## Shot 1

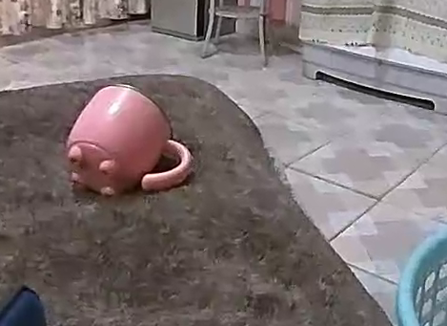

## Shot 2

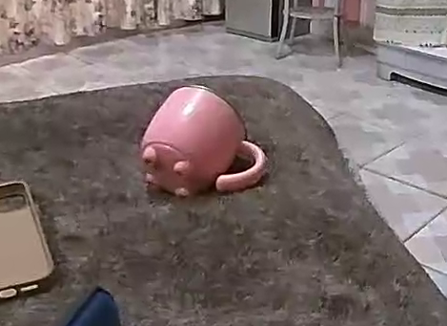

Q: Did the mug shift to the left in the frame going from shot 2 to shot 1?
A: yes
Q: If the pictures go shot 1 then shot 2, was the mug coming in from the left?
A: yes
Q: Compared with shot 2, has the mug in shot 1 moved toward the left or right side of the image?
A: left
